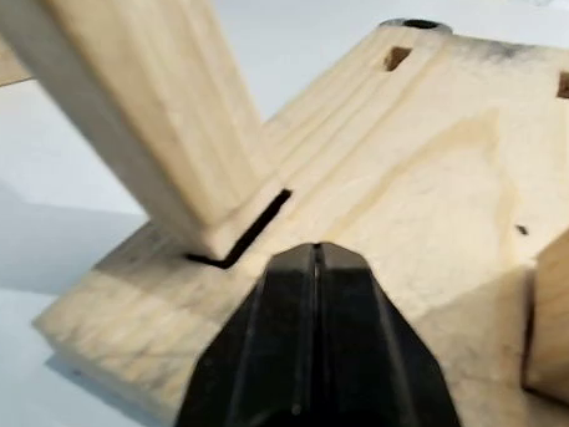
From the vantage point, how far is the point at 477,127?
0.490 ft

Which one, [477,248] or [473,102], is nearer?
[477,248]

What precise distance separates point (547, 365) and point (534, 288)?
26 mm

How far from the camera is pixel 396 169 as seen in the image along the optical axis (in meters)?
0.133

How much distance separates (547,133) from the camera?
0.473ft

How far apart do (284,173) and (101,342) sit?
77 mm

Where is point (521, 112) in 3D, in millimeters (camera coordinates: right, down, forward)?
(98, -41, 155)

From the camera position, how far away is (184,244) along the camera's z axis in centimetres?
11.1

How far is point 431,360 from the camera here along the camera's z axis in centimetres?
5.8

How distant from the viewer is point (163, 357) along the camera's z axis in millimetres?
89

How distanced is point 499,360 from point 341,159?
0.274ft

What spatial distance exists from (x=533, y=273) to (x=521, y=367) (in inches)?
1.18

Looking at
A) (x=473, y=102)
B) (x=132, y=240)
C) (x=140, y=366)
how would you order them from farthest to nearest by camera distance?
1. (x=473, y=102)
2. (x=132, y=240)
3. (x=140, y=366)

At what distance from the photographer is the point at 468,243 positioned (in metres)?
0.107

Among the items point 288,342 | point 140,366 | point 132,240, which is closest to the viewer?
point 288,342

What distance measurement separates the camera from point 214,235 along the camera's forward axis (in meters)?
0.103

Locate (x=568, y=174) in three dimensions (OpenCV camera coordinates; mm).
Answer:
(98, -13, 127)

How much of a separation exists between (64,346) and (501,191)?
5.37 inches

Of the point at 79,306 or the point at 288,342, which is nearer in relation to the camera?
the point at 288,342

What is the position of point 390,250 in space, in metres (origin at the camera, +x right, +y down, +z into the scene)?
(0.031, 0.011, 0.107)

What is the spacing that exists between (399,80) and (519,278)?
0.117 meters

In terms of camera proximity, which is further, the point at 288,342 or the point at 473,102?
the point at 473,102

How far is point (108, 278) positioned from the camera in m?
0.110
